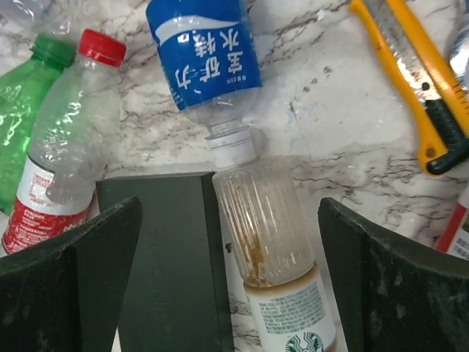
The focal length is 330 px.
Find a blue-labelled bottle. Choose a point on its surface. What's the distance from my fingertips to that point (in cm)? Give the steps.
Where the fingertips would meet: at (228, 205), depth ≈ 14.9 cm
Blue-labelled bottle: at (197, 15), depth ≈ 18.7 cm
Ahead = object depth - fingertip depth = 18.7 - 14.9 = 3.8 cm
Right of the fingertips ≈ -1.9 cm
Down from the fingertips ≈ -10.5 cm
Straight-line distance = √(ahead² + right² + down²) = √(3.8² + (-1.9)² + (-10.5)²) = 11.3 cm
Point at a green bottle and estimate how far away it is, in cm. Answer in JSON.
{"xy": [14, 98], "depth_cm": 25.9}
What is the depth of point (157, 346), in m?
0.274
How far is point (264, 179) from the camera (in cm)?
20.8
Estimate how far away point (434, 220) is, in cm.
21.4
